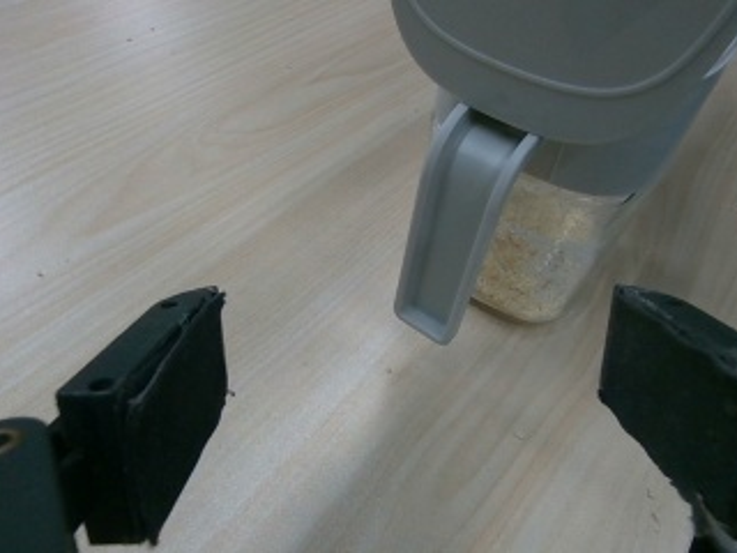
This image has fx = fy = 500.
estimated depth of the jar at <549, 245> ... 16.1 centimetres
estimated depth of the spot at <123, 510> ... 6.6 centimetres
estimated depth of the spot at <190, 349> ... 8.0 centimetres
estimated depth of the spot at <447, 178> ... 12.8 centimetres
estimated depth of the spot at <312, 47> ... 32.8 centimetres
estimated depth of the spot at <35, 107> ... 26.8 centimetres
